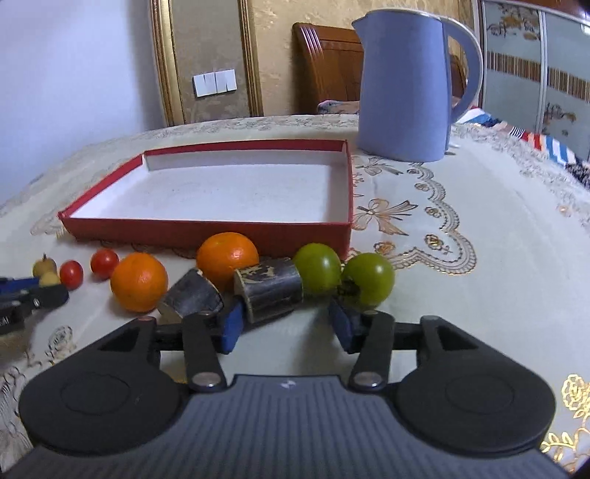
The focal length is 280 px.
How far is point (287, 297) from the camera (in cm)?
14.3
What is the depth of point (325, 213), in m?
0.255
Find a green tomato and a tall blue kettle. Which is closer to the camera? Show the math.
Green tomato: at (316, 261), depth ≈ 16.1 cm
Tall blue kettle: at (406, 115), depth ≈ 33.5 cm
Compare the depths: 16.1 < 33.5
Closer: green tomato
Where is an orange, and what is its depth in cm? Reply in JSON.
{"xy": [140, 278], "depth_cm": 16.2}
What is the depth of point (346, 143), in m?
0.327
